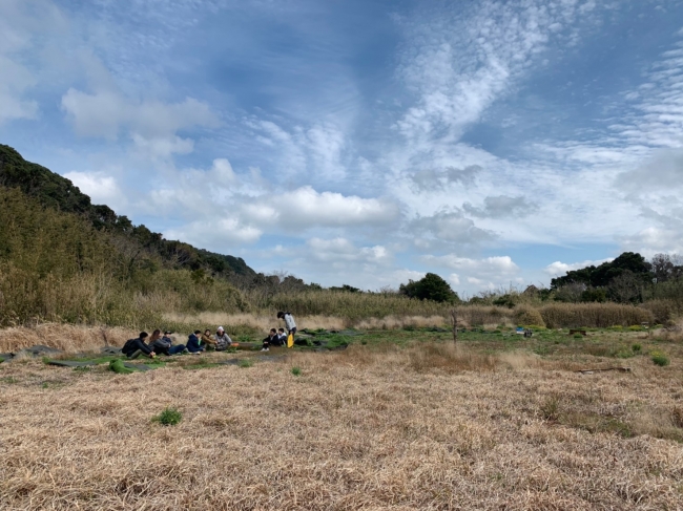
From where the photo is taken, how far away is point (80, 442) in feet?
13.7

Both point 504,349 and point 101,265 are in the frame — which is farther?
point 101,265

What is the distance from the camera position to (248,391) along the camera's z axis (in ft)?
23.5

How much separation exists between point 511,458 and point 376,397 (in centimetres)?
289

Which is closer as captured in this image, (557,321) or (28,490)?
(28,490)

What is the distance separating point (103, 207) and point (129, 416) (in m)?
40.4

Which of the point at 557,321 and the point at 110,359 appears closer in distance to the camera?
the point at 110,359

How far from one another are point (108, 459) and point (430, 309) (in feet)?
99.2

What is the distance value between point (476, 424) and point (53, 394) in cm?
587

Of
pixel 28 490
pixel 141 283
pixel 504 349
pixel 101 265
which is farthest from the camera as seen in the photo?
pixel 141 283

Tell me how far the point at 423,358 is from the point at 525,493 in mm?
7812

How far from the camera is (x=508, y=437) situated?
4.96 metres

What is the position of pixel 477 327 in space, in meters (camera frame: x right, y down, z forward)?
(7.70, 4.10, 26.36)

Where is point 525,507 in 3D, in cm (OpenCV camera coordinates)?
(130, 178, 328)

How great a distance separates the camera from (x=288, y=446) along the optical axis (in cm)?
450

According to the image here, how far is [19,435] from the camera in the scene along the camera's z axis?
4.13 m

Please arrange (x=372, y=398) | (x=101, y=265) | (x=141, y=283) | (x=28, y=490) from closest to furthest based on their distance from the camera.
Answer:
(x=28, y=490)
(x=372, y=398)
(x=101, y=265)
(x=141, y=283)

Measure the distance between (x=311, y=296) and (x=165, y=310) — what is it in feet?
42.7

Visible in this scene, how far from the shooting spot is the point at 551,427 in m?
5.34

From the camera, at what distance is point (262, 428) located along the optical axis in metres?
5.16

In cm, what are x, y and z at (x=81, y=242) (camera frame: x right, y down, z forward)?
(-1025, -50, 1836)

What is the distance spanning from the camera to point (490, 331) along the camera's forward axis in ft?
79.3

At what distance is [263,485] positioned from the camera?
3457mm
